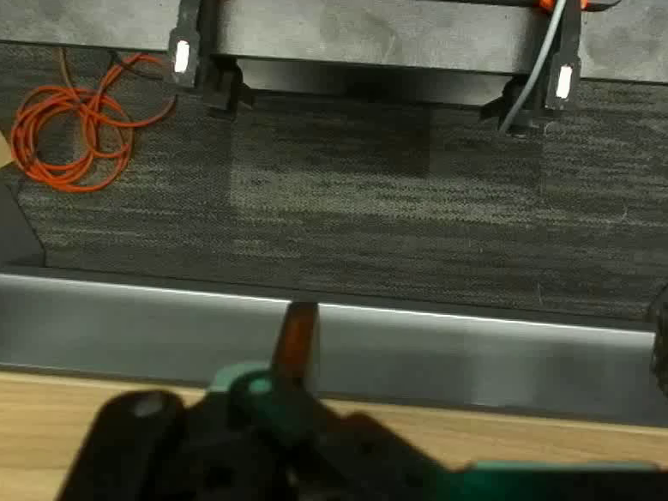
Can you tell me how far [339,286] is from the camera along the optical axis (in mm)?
1417

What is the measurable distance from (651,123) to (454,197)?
45.1 centimetres

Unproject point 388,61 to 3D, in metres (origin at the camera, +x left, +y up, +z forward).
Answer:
(-0.037, 0.126, 0.414)

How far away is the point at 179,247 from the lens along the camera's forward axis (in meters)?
1.433

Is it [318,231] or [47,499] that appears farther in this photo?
[318,231]

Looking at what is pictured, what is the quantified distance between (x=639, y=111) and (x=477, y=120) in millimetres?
349

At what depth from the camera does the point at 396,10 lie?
0.406m

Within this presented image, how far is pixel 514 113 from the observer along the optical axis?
41.1 centimetres

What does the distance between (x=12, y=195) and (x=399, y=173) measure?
2.766ft

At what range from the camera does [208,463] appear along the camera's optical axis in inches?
4.45

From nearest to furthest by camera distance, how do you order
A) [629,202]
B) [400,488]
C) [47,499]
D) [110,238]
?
[400,488]
[47,499]
[629,202]
[110,238]

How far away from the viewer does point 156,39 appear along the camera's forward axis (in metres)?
0.431

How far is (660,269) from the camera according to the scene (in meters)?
1.367

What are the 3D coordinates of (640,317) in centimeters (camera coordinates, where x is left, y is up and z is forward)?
(-69.3, -15.3, 139.0)

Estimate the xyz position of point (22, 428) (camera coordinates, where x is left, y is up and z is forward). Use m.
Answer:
(0.142, -0.081, 0.299)

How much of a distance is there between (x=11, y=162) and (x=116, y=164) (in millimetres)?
229

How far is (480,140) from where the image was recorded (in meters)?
1.353

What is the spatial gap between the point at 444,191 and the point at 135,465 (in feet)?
4.321

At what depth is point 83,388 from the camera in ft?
0.972

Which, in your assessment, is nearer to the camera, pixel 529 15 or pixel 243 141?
pixel 529 15

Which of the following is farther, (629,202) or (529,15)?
(629,202)

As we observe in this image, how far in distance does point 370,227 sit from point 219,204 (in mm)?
340

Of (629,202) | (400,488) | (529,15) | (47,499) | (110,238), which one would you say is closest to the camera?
(400,488)
